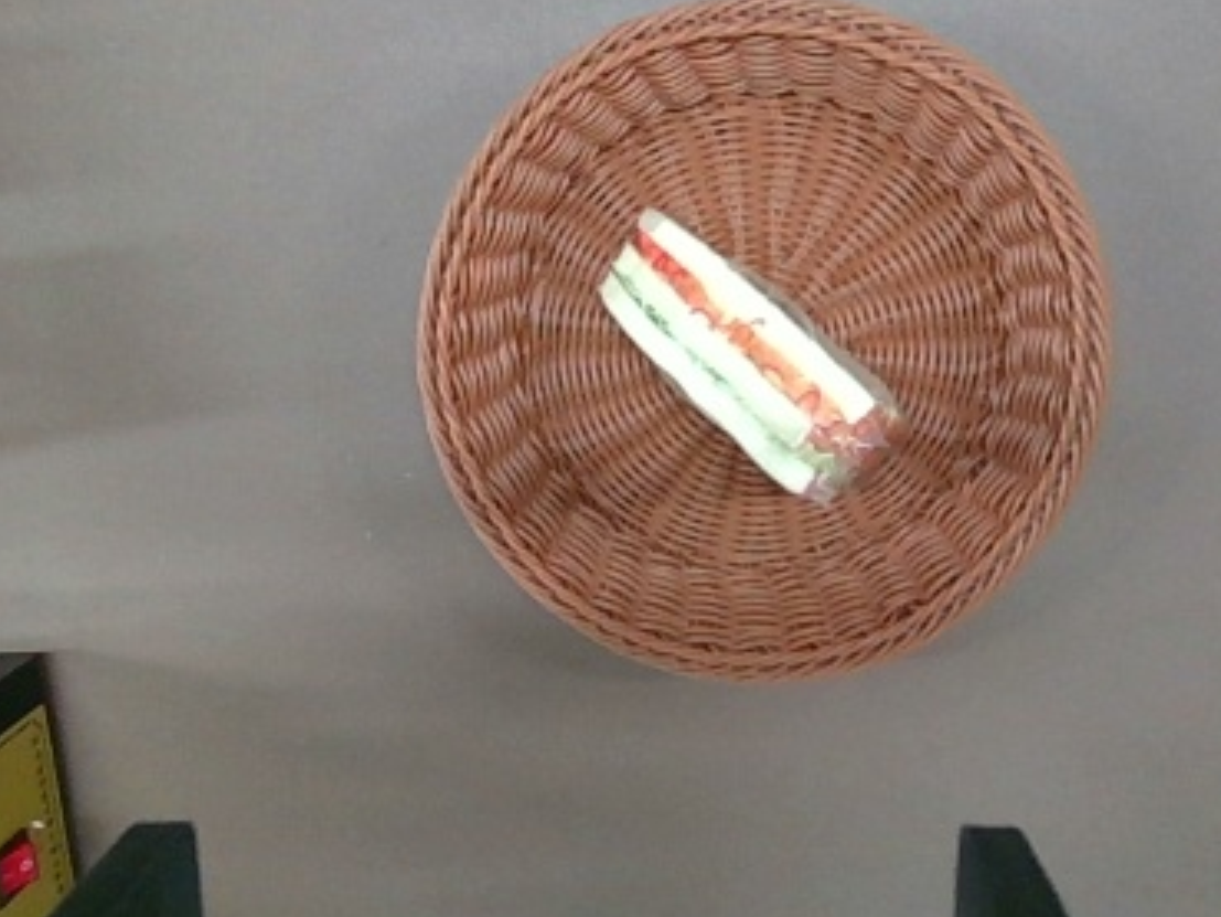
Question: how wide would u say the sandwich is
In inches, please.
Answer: 2.0

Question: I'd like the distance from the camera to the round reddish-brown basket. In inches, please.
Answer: 22.9

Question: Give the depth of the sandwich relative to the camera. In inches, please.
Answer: 19.7

